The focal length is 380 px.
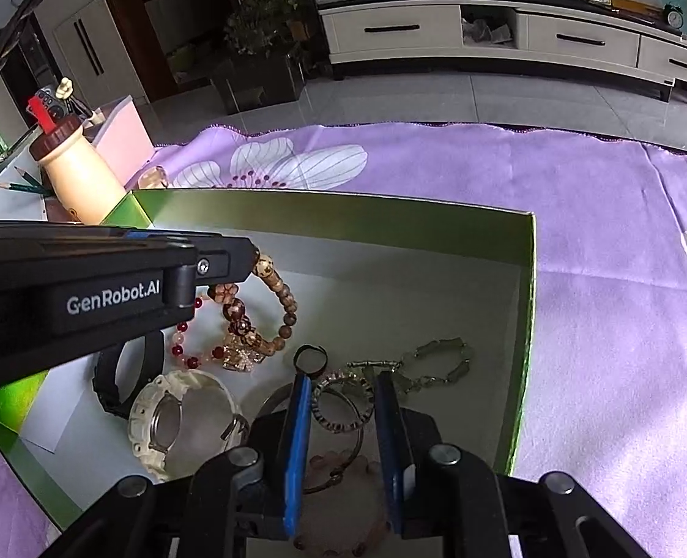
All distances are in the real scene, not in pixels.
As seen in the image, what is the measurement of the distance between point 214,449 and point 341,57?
1.736 meters

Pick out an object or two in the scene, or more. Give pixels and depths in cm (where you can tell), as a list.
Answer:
- brown wooden-bead bracelet [284, 313]
- dark patterned bangle [345, 402]
- cream watch [180, 423]: 19.9 cm
- pale pink bead bracelet [345, 546]
- black band [125, 380]
- small dark ring [310, 360]

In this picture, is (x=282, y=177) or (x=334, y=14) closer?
(x=282, y=177)

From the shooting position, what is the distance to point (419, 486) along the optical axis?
0.072m

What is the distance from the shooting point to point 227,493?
63 millimetres

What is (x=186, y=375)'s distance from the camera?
18.9 centimetres

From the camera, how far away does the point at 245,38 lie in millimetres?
1550

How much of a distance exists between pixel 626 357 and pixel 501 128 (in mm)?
262

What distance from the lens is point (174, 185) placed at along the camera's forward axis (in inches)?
15.39

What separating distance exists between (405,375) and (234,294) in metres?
0.128

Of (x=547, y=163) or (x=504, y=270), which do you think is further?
(x=547, y=163)

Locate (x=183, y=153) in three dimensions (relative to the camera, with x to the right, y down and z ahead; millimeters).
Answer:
(-198, -156, 421)

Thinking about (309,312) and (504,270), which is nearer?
(504,270)

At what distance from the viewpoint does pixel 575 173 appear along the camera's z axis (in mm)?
280

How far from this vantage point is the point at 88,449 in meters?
0.197

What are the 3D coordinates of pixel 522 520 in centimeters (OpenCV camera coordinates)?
(3.8, 5.1, 6.1)

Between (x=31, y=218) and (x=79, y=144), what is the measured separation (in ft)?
0.431

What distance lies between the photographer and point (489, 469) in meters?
0.069
